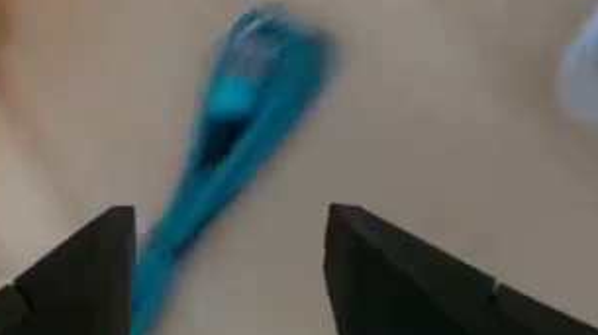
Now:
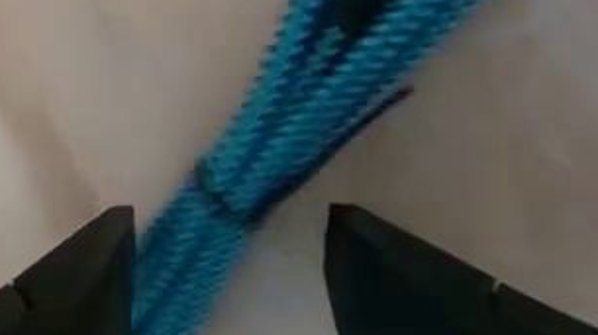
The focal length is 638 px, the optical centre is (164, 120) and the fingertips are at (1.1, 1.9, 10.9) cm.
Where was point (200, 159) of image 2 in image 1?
[154, 226]
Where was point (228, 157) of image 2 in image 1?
[166, 223]
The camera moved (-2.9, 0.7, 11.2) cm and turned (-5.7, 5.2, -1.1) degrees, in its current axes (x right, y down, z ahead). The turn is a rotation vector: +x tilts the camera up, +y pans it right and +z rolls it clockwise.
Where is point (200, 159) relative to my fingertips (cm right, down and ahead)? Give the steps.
In image 1: (154, 226)
Lens distortion: small
Without the rotation = (154, 226) rotated by (5.7, -5.2, 1.1) degrees = (95, 161)
Parallax in x = 95 - 200 = -105 px
Pixels from centre = 95 - 164 = -69 px
Depth = (focal length × move right - pixels from centre × move ahead) / parallax = (638 × (-2.9) - (-69) × 11.2) / (-105) = (-1850.2 - (-772.8)) / (-105) = -1077.4 / (-105) = 10.3 cm
Right of the camera = (x - centre x) × depth / focal length = (200 - 164) × 10.3 / 638 = 0.6 cm
Down from the camera = (y - centre y) × depth / focal length = (159 - 120) × 10.3 / 638 = 0.6 cm
Offset = (right, down, depth) - fingertips = (0.6, 0.6, 10.3) - (1.1, 1.9, 10.9) = (-0.5, -1.3, -0.6) cm
Between the fingers? maybe
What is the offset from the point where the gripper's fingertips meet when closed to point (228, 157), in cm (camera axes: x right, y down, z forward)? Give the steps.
In image 1: (166, 223)
Lens distortion: small
Without the rotation = (166, 223) rotated by (5.7, -5.2, 1.1) degrees = (107, 158)
Parallax in x = 107 - 228 = -121 px
Pixels from centre = 107 - 164 = -57 px
Depth = (focal length × move right - pixels from centre × move ahead) / parallax = (638 × (-2.9) - (-57) × 11.2) / (-121) = (-1850.2 - (-638.4)) / (-121) = -1211.8 / (-121) = 10.0 cm
Right of the camera = (x - centre x) × depth / focal length = (228 - 164) × 10.0 / 638 = 1.0 cm
Down from the camera = (y - centre y) × depth / focal length = (157 - 120) × 10.0 / 638 = 0.6 cm
Offset = (right, down, depth) - fingertips = (1.0, 0.6, 10.0) - (1.1, 1.9, 10.9) = (-0.1, -1.3, -0.9) cm
Between the fingers? maybe
